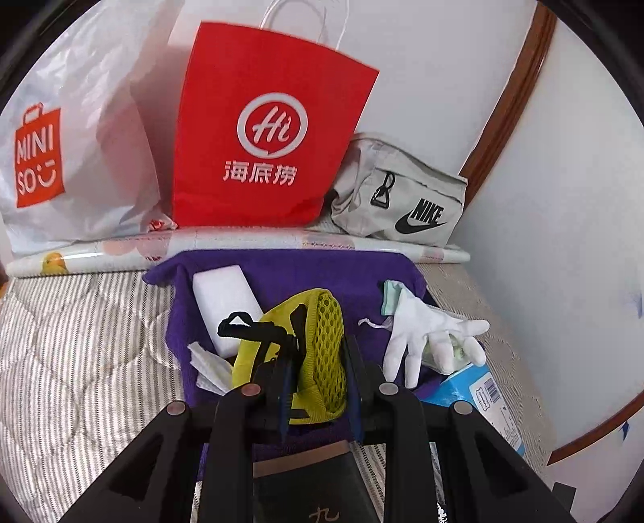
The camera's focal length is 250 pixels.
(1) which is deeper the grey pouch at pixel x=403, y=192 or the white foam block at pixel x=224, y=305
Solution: The grey pouch.
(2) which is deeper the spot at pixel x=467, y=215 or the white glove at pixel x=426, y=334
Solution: The spot at pixel x=467, y=215.
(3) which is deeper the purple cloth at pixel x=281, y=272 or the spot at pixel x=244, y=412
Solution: The purple cloth at pixel x=281, y=272.
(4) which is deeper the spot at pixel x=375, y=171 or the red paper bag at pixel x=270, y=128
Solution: The spot at pixel x=375, y=171.
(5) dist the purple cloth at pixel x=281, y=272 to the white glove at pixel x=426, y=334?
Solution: 18.4 centimeters.
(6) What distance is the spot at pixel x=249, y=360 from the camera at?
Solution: 11.6 centimeters.
